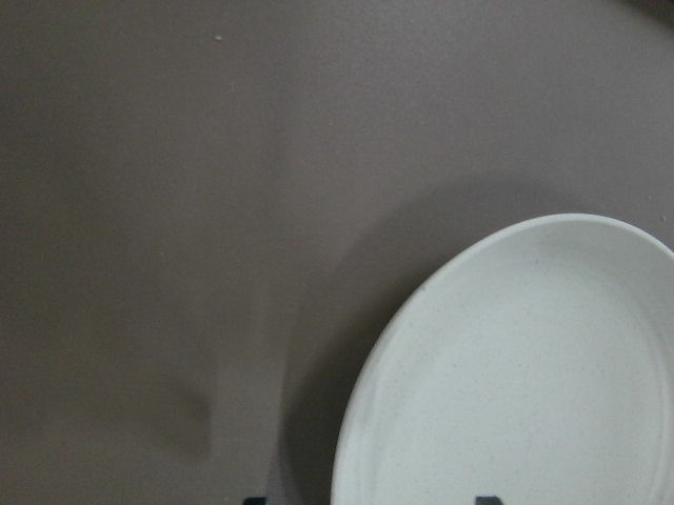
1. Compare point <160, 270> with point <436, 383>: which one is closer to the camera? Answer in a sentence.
Between point <160, 270> and point <436, 383>, the one more in the foreground is point <160, 270>.
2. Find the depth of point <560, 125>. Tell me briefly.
Judging by eye, point <560, 125> is 8.7 in from the camera.
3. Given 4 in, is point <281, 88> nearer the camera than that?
Nope
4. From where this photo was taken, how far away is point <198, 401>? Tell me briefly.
The depth at point <198, 401> is 6.7 in.
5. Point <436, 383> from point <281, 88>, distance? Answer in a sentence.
Measured in 3D, the distance from point <436, 383> to point <281, 88> is 5.1 in.
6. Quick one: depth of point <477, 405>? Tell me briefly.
From the lens, point <477, 405> is about 8.0 in away.
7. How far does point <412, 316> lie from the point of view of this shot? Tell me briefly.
The photo places point <412, 316> at a depth of 7.1 in.
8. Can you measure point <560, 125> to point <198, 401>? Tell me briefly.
Point <560, 125> and point <198, 401> sit about 7.6 in from each other.
